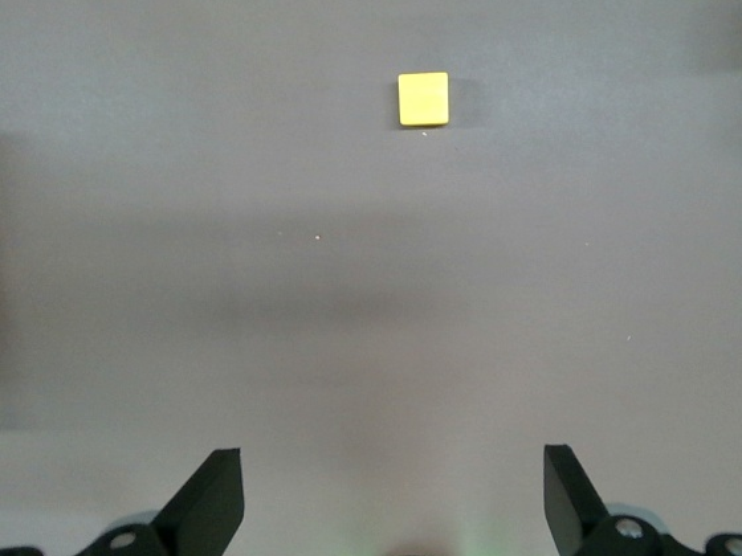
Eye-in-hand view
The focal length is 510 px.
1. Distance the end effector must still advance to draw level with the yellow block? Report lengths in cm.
38.2
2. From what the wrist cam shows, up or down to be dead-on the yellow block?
up
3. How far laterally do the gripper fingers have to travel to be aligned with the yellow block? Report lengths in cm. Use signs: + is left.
-0.9
